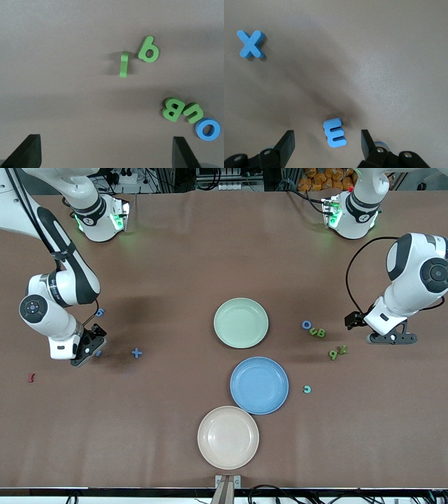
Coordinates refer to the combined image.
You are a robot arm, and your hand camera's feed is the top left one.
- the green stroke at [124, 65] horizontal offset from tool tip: right by 14 millimeters
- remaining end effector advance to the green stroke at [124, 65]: 129 millimeters
